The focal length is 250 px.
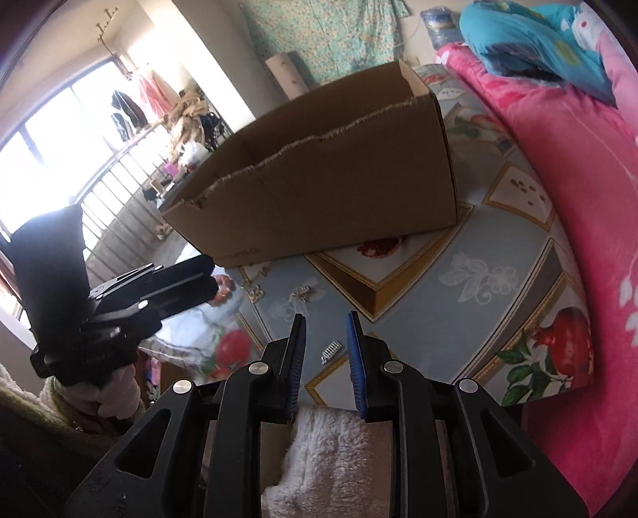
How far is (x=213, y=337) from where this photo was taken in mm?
218

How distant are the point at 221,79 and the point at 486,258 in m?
1.852

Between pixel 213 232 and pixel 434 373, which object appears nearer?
pixel 434 373

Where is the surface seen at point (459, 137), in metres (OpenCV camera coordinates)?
(0.142, -0.134, 0.209)

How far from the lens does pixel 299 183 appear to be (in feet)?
0.483

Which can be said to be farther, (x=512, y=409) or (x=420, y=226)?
(x=420, y=226)

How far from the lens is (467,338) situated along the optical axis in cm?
11.3

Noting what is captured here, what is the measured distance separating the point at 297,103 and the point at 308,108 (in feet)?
0.053

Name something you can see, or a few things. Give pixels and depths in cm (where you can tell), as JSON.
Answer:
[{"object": "blue pillow", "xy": [538, 44]}, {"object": "small silver clip", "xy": [331, 351], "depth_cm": 15.5}, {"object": "white fluffy cloth", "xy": [331, 458], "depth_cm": 11.5}, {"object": "pink bedspread", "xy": [578, 199]}]

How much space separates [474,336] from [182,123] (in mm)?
2202

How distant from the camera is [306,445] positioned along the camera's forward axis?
12.8 cm

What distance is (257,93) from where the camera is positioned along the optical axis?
4.660 ft

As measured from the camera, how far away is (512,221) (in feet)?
0.422

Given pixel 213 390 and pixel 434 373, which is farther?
pixel 434 373

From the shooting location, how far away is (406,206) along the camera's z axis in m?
0.148

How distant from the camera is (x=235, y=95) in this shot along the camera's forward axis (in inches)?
51.43

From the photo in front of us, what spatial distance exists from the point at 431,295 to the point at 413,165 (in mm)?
78

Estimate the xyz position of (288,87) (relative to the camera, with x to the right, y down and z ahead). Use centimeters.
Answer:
(-29.5, -137.7, 155.4)
